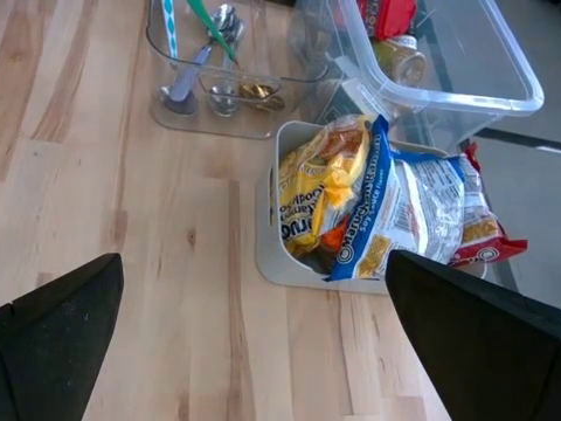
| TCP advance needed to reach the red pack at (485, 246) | 190 mm. |
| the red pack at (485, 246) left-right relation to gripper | Right. |
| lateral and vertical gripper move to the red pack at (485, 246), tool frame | Right 205 mm, down 85 mm. |
